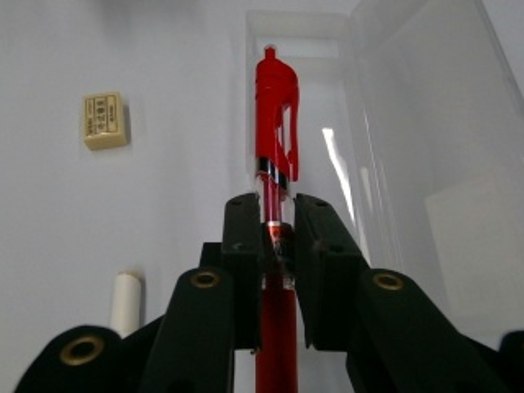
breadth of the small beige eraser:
2.4 cm
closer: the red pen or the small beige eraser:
the red pen
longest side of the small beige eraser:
3.4 cm
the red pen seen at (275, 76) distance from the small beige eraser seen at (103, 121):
13.3 cm
